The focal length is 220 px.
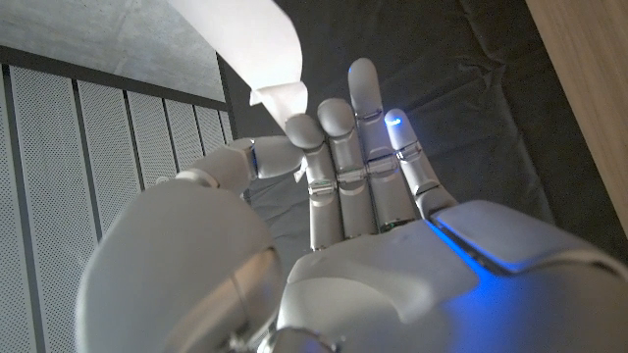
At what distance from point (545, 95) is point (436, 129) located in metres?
0.15

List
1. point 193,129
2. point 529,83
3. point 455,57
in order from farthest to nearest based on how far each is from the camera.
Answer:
point 193,129, point 455,57, point 529,83

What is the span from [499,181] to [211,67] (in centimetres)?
140.1

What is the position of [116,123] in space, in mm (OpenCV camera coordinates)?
(-1000, -296, 1093)

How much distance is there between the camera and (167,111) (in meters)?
1.26

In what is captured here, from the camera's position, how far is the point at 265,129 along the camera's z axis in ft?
2.38

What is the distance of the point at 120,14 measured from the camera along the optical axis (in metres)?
0.91

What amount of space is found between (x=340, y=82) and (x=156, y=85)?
4.123 ft

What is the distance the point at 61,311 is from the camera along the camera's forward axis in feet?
2.17

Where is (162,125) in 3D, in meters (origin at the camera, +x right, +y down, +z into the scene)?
(-0.864, -0.323, 1.231)

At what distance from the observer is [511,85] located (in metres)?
0.37

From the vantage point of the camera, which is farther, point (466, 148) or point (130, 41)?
point (130, 41)

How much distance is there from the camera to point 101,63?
106.7 cm

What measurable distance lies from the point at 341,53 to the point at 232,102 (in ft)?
1.60

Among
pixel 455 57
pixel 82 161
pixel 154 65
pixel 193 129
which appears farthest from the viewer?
pixel 193 129

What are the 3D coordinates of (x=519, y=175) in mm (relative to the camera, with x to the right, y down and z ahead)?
(340, -18, 361)

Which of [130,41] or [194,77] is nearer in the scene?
[130,41]

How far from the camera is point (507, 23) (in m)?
0.37

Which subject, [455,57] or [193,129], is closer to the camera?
[455,57]

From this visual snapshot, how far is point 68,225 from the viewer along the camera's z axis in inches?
31.25

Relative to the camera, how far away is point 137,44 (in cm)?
103.7

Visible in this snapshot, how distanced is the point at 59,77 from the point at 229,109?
84.6 centimetres

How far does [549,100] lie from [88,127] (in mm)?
1581
